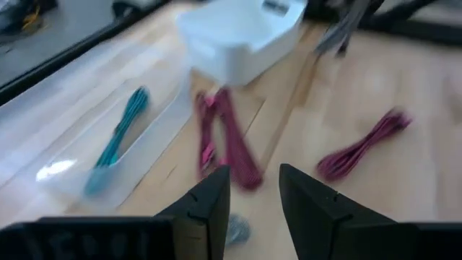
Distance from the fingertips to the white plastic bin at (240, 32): 43.2 cm.
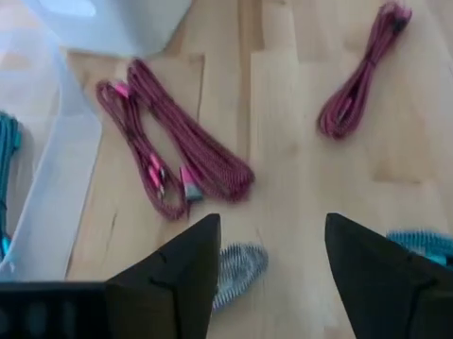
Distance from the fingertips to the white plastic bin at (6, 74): 34.8 cm.
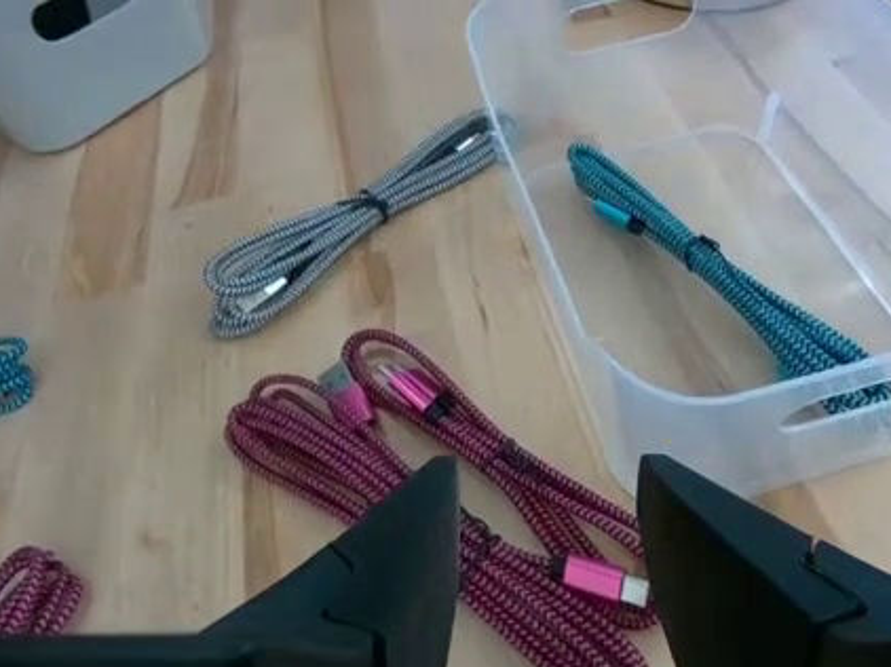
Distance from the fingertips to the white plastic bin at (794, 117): 29.1 cm.
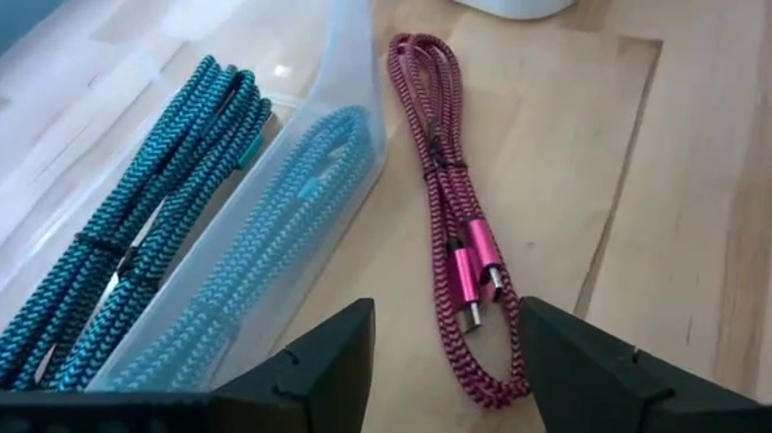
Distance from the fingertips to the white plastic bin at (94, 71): 25.1 cm.
